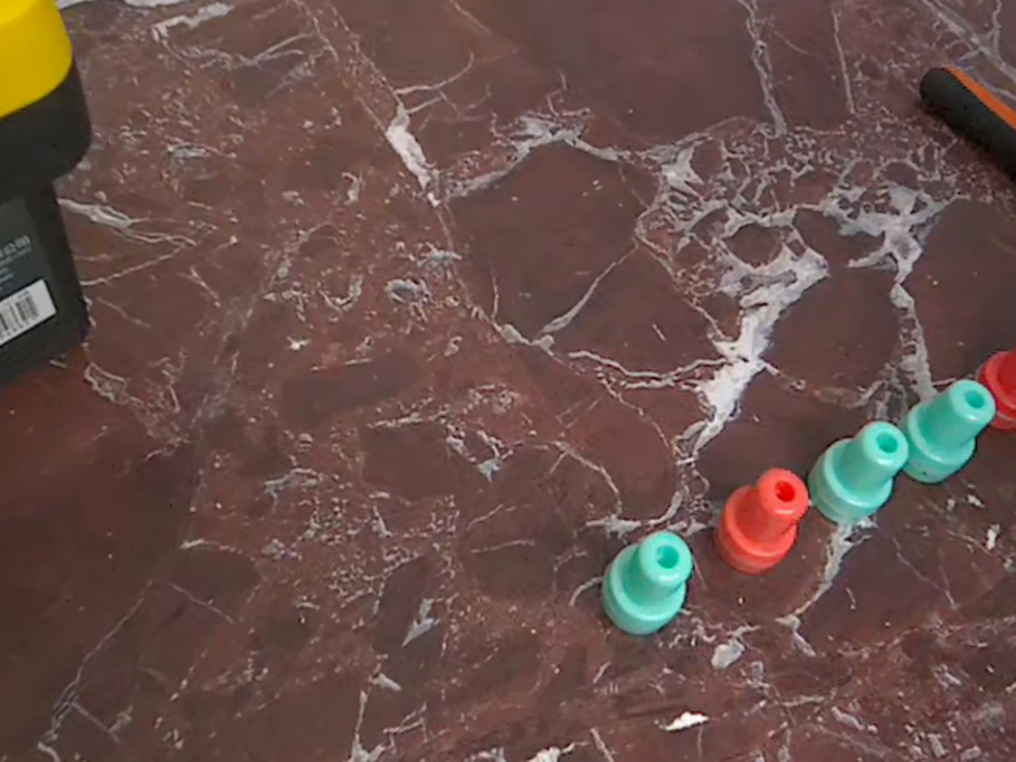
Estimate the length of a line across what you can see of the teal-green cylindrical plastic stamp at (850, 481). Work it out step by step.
Physical size ≈ 3.9 cm
Edges: (821, 511), (900, 432)
Size in the image = √((900 − 821)² + (511 − 432)²) = 112 px
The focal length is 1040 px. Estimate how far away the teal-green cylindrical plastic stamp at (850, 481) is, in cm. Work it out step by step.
Distance from the camera = focal length × physical size / size in the image = 1040 × 3.9 / 112 = 36.2 cm
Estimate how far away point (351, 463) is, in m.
0.377
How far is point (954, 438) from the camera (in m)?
0.384
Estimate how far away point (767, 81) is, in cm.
50.1
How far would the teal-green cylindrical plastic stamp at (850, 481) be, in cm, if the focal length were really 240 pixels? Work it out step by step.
Distance from the camera = focal length × physical size / size in the image = 240 × 3.9 / 112 = 8.4 cm
